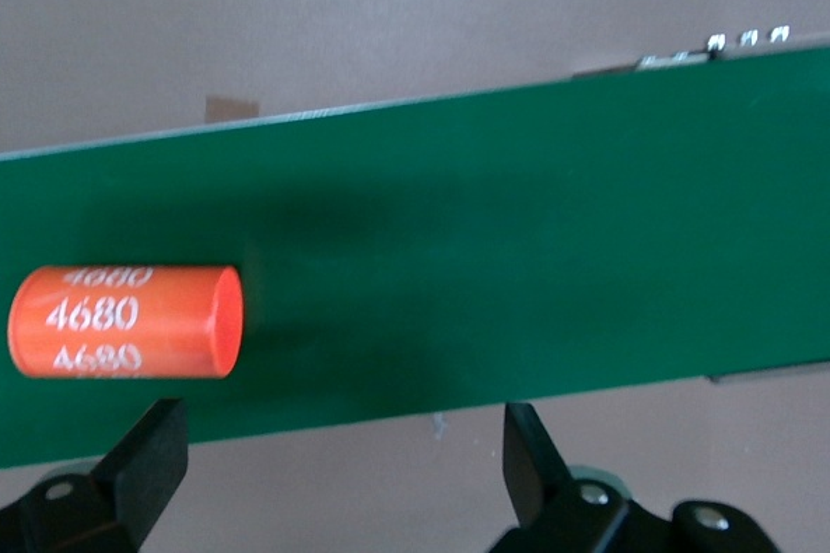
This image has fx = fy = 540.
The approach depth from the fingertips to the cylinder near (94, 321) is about 45 millimetres.
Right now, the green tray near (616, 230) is 152 millimetres from the gripper tips.
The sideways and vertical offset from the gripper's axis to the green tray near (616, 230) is 117 millimetres to the right and 45 millimetres up.
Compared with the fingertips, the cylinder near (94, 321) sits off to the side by 100 millimetres to the left.
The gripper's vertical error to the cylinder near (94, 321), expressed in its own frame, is 16 millimetres up.
